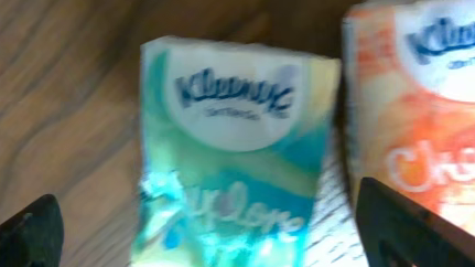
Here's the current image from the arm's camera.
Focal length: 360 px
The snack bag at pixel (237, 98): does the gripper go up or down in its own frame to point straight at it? up
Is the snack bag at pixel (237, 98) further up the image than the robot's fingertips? yes
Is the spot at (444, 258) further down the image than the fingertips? yes
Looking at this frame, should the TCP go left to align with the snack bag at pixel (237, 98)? no
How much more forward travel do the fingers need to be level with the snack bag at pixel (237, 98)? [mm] 10 millimeters
